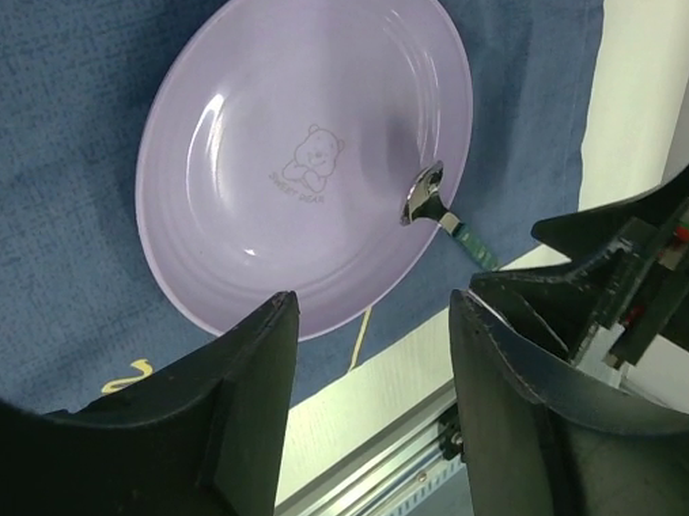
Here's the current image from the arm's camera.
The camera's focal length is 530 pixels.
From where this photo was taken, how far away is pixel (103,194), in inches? 9.0 in
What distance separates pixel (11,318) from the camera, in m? 0.230 m
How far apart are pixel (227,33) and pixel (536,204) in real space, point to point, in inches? 12.4 in
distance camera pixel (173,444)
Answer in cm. 6.2 cm
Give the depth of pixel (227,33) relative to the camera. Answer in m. 0.215 m
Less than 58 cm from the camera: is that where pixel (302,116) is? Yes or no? yes
